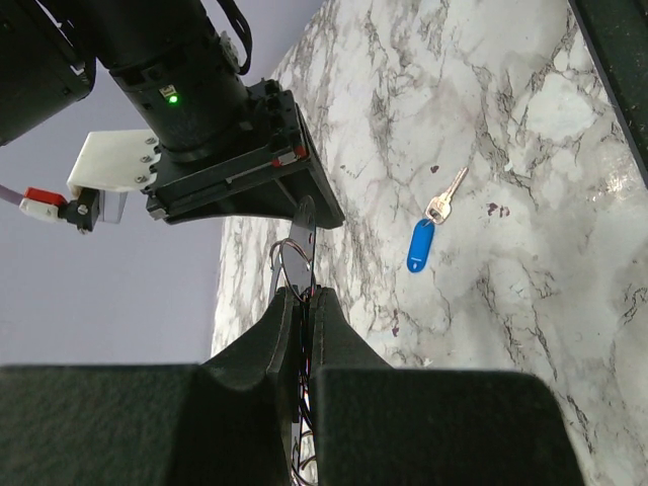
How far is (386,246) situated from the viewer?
397 millimetres

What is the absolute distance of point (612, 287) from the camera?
22.5 centimetres

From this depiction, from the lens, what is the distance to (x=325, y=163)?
1.773 ft

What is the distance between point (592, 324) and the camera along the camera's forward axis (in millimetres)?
229

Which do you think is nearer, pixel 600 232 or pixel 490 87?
pixel 600 232

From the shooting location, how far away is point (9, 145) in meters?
0.69

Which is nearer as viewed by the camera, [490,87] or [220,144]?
[220,144]

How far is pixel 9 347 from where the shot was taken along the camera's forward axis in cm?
59.1

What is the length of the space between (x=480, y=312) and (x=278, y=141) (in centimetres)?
19.1

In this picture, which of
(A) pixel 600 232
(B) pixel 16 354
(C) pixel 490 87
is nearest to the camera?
(A) pixel 600 232

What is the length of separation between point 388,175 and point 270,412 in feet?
1.25

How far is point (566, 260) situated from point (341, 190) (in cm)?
28.6

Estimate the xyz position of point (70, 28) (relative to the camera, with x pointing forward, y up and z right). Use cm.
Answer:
(16.8, 9.4, -11.0)

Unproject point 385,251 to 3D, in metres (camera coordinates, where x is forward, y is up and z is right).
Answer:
(0.397, -0.004, 0.058)

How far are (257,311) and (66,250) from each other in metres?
0.36

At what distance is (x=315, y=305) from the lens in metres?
0.12

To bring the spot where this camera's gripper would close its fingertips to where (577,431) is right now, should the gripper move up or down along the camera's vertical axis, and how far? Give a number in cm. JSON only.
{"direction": "down", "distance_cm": 8.6}

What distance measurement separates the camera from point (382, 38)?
49.2 cm

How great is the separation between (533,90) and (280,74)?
581 mm

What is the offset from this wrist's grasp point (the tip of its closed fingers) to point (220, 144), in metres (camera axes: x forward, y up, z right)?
(0.064, 0.074, -0.051)

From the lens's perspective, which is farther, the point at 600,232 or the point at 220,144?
the point at 600,232

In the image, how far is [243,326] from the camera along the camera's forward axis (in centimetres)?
64.6

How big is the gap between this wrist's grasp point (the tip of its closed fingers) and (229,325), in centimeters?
59.2

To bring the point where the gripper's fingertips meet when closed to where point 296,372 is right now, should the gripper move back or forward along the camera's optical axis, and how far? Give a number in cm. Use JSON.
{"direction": "back", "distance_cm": 4.8}

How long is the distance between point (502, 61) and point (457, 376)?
14.30 inches

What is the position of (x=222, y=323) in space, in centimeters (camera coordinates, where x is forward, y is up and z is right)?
(73.5, -14.0, -19.5)

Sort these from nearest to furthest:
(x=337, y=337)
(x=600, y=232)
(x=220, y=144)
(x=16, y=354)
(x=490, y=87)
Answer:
(x=337, y=337) < (x=220, y=144) < (x=600, y=232) < (x=490, y=87) < (x=16, y=354)
